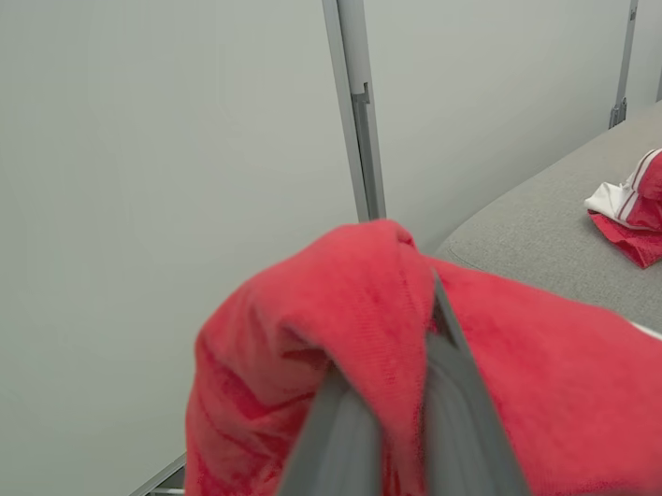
Question: Please report how much more distance separates the camera from the point at (297, 219) than from the point at (539, 277).
Answer: 24.3 cm

Question: What distance is the point at (438, 141) from the camera at?
Answer: 87.8 cm

Question: Ranking the point at (460, 81) and the point at (96, 307) by distance from the camera, which comes out farther?
Answer: the point at (460, 81)

Question: Next, the distance between the point at (539, 277) and the point at (96, 307).
Answer: 50.7 cm

Question: Distance of the point at (127, 352) from the lens?
Answer: 61.6 cm

Question: What's the camera's distance to the point at (222, 276)?
Answer: 66.9 cm

